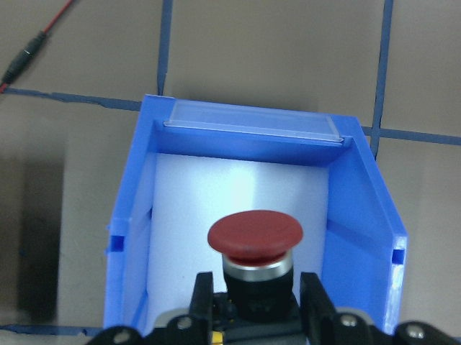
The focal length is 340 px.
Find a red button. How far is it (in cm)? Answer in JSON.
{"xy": [253, 237], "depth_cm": 14.0}
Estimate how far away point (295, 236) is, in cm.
14.2
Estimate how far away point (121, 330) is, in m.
0.105
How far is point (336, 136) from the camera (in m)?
0.298
